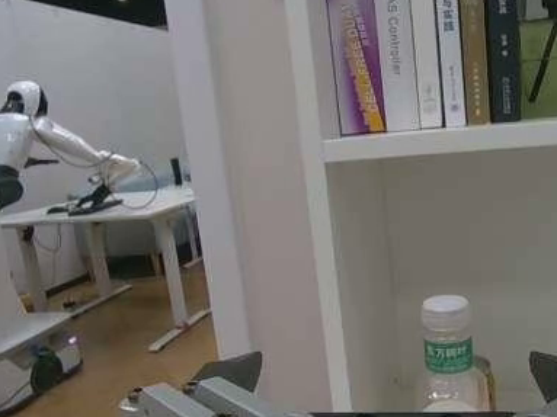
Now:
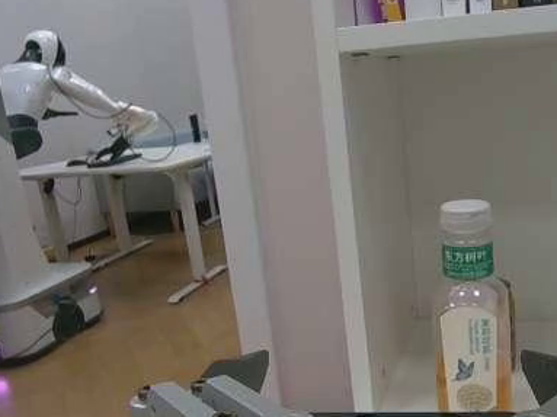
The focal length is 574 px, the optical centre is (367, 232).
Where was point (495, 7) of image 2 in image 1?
[469, 119]
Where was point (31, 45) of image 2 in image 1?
[13, 96]
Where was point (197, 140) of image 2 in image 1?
[178, 183]
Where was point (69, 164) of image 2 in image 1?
[49, 212]
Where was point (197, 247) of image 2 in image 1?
[178, 293]
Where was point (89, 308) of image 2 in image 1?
[68, 359]
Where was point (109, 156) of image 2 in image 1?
[90, 203]
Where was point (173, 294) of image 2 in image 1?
[154, 341]
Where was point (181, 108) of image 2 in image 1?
[161, 150]
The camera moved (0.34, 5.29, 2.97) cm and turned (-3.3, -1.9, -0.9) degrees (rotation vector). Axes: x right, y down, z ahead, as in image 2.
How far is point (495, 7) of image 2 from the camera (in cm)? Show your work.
In image 1: (469, 119)
Lens distortion: small
Corrected for the turn = (469, 119) rotated by (3.3, 1.9, 0.9) degrees = (492, 85)
Disparity in y = 85 - 7 = 78 px
Pixels from centre = 85 - 232 = -147 px
Depth = (focal length * move down - pixels from centre * move ahead) / disparity = (574 * 5.29 - (-147) * 2.97) / 78 = (3036.46 - (-436.59)) / 78 = 3473.05 / 78 = 44.5 cm
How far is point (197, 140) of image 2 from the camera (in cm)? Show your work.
In image 1: (178, 183)
Lens distortion: small
Corrected for the turn = (178, 183) rotated by (3.3, 1.9, 0.9) degrees = (199, 147)
Disparity in y = 147 - 140 = 7 px, too small to triangulate
Depth by eye ~ 428.2 cm
